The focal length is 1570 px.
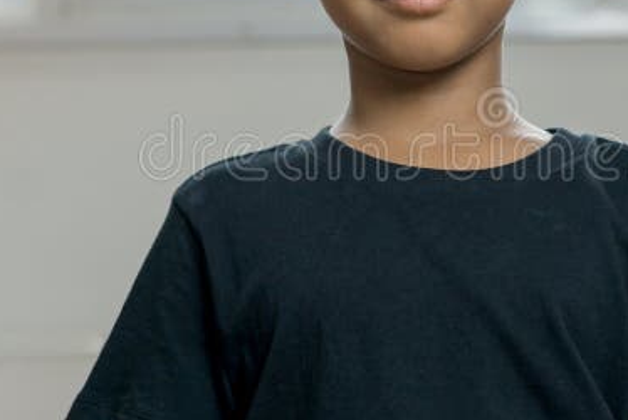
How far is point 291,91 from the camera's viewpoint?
2.08 m

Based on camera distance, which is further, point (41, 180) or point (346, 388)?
point (41, 180)

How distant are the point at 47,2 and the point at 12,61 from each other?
9cm

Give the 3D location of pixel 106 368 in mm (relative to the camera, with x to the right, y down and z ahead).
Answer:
(-139, 107, 1075)

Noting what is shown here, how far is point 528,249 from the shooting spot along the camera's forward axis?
1038mm

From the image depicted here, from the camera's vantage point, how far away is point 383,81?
110 cm

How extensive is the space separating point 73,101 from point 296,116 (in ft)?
0.99

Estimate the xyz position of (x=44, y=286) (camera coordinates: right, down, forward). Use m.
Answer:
(-0.36, 0.10, 2.13)

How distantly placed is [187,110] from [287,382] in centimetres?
110

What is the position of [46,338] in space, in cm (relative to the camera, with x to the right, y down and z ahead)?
(-35, 17, 208)

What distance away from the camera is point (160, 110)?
210cm

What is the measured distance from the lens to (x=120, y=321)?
3.58 ft

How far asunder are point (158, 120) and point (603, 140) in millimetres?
1064

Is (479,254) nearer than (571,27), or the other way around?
(479,254)

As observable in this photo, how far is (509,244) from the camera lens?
1.04m

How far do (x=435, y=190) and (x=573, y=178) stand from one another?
0.32ft

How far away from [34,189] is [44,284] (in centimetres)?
13

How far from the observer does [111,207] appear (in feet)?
6.95

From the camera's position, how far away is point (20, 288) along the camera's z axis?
84.0 inches

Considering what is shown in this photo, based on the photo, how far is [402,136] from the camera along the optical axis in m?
1.10
